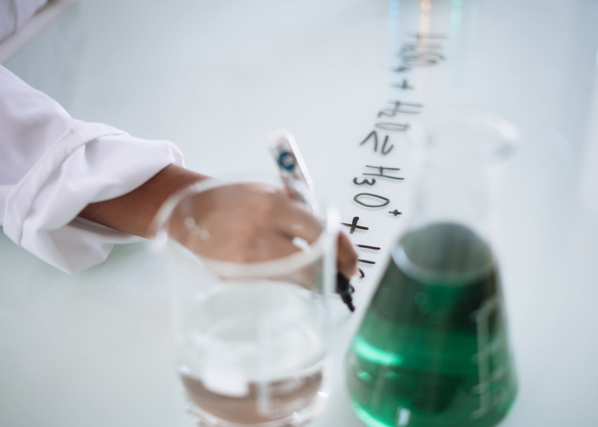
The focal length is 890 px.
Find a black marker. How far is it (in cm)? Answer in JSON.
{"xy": [301, 188], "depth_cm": 48.2}
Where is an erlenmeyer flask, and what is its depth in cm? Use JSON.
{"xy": [440, 292], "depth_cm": 42.0}
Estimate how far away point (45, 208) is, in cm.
57.5
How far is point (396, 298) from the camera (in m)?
0.431
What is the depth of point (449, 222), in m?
0.430
